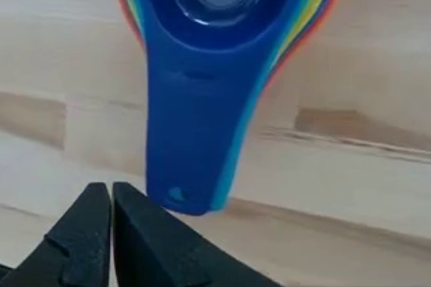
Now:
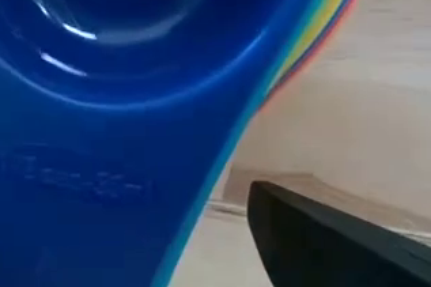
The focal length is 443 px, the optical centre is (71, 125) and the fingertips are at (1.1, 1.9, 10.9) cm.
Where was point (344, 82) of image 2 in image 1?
[376, 49]
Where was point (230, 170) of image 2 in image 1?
[297, 107]
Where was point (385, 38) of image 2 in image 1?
[403, 21]
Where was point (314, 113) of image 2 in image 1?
[355, 69]
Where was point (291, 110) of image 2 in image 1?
[339, 68]
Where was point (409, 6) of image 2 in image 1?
[420, 0]
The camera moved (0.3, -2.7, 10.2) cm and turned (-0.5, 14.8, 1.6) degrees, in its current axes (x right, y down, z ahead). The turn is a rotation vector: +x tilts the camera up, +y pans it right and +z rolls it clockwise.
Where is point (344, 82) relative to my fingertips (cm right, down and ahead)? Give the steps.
Match in image 1: (376, 49)
Lens distortion: small
Corrected for the turn = (376, 49) rotated by (0.5, -14.8, -1.6) degrees = (228, 49)
Parallax in x = 228 - 344 = -116 px
Pixels from centre = 228 - 71 = 157 px
Depth = (focal length * move right - pixels from centre * move ahead) / parallax = (443 * 0.3 - 157 * 10.2) / (-116) = (132.9 - 1601.4) / (-116) = -1468.5 / (-116) = 12.7 cm
Right of the camera = (x - centre x) * depth / focal length = (344 - 71) * 12.7 / 443 = 7.8 cm
Down from the camera = (y - centre y) * depth / focal length = (82 - 125) * 12.7 / 443 = -1.2 cm
From the fingertips = (right, down, depth) - fingertips = (7.8, -1.2, 12.7) - (1.1, 1.9, 10.9) = (6.7, -3.1, 1.8) cm
Between the fingers? no
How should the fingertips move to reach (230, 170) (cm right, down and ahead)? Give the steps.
Match in image 1: (297, 107)
Lens distortion: small
Corrected for the turn = (297, 107) rotated by (0.5, -14.8, -1.6) degrees = (167, 101)
Parallax in y = 101 - 170 = -69 px
Pixels from centre = 101 - 125 = -24 px
Depth = (focal length * move down - pixels from centre * move ahead) / parallax = (443 * (-2.7) - (-24) * 10.2) / (-69) = (-1196.1 - (-244.8)) / (-69) = -951.3 / (-69) = 13.8 cm
Right of the camera = (x - centre x) * depth / focal length = (230 - 71) * 13.8 / 443 = 5.0 cm
Down from the camera = (y - centre y) * depth / focal length = (170 - 125) * 13.8 / 443 = 1.4 cm
From the fingertips = (right, down, depth) - fingertips = (5.0, 1.4, 13.8) - (1.1, 1.9, 10.9) = (3.9, -0.5, 2.9) cm
Between the fingers? no
